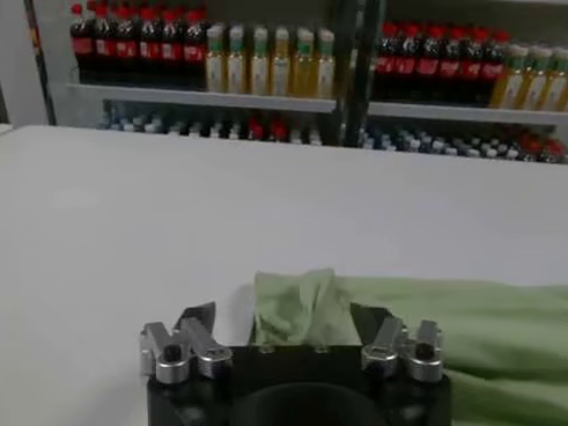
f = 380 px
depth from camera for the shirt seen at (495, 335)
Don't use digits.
twenty-seven centimetres

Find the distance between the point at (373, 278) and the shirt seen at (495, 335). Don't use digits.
nine centimetres

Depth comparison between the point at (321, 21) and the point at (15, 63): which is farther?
the point at (15, 63)

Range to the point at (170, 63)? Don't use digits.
one hundred twenty-four centimetres

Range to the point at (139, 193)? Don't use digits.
forty-three centimetres

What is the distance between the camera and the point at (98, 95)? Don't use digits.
one hundred twenty-four centimetres

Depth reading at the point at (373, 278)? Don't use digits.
thirty-two centimetres

